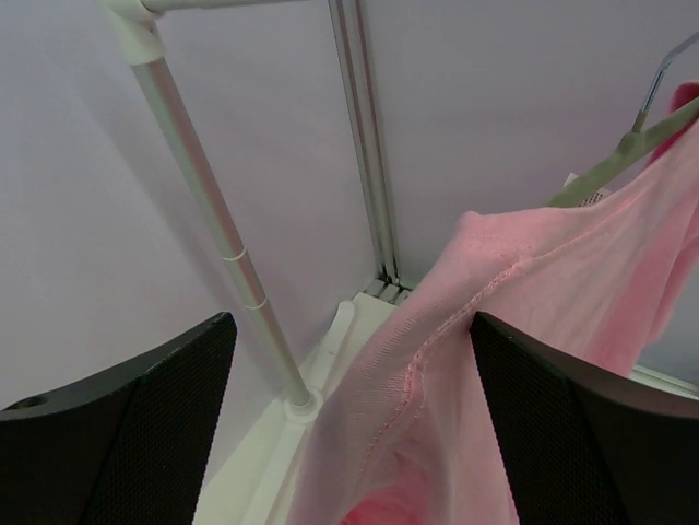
forward fingertip travel left to the silver hook - 0.28 m.
the silver hook side relative to gripper (left/right) - Right.
the pink fabric at (401, 451) L/R of the jaws - Right.
